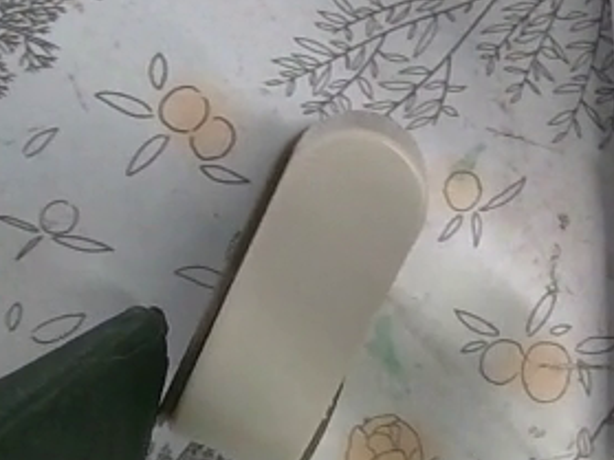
what's the real distance the spot at [529, 163] to the spot at [595, 78]
Report lengths in cm.
2.5 cm
Now find how far the spot at [461, 185] is from the spot at [93, 335]. Report lengths in cm.
8.0 cm
Guess how far the spot at [461, 185] is from the lens. Report lengths in cm.
17.6 cm
Depth to the spot at [441, 104], please. Report lengths in cm.
17.7 cm
farther from camera: the spot at [529, 163] or the spot at [93, 335]?
the spot at [529, 163]
At what distance from the camera does the spot at [595, 78] appear (cm)?
18.0 cm
